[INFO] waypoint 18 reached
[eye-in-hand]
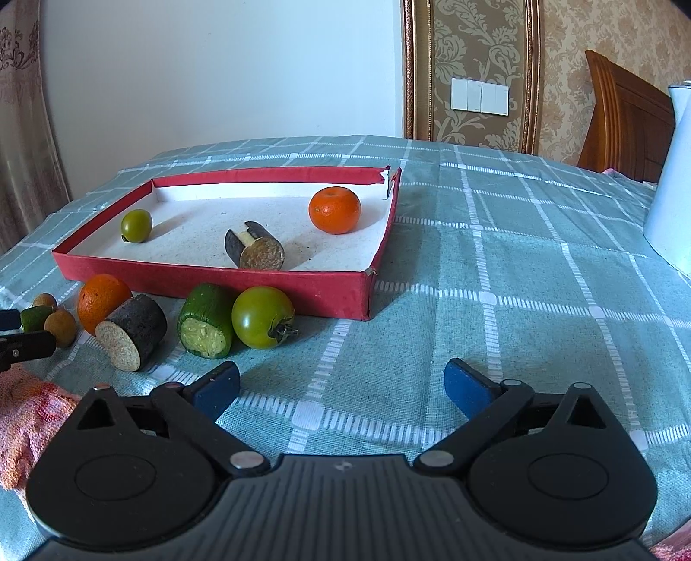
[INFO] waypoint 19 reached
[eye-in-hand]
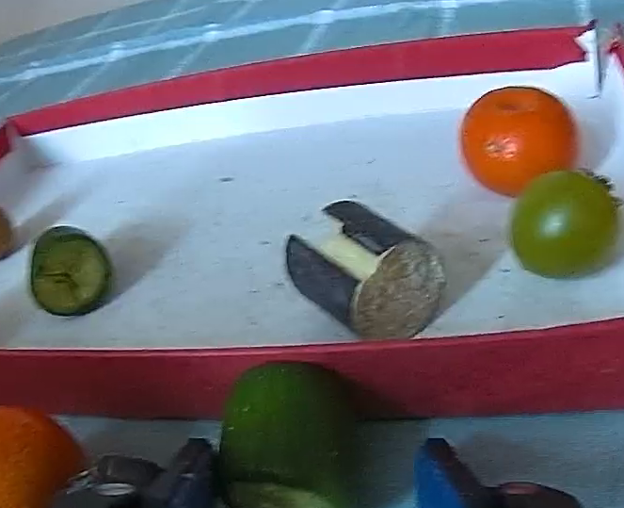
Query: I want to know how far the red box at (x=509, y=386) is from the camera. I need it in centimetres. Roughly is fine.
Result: ~16 cm.
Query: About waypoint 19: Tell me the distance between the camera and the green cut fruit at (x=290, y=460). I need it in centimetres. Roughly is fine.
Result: ~14 cm.
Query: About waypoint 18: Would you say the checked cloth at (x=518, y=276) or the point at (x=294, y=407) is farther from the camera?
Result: The checked cloth at (x=518, y=276).
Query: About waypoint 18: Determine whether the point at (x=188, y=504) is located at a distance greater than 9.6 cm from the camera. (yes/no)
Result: No.
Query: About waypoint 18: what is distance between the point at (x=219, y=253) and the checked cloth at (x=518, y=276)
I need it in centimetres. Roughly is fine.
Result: ~24 cm.
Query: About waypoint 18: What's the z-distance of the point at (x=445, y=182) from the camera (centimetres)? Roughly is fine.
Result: ~38 cm.
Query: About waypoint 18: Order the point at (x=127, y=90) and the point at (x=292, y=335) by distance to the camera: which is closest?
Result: The point at (x=292, y=335).
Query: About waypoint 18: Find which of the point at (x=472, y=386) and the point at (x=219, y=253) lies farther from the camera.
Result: The point at (x=219, y=253).
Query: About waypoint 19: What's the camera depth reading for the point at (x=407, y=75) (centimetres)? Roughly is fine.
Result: ~31 cm.
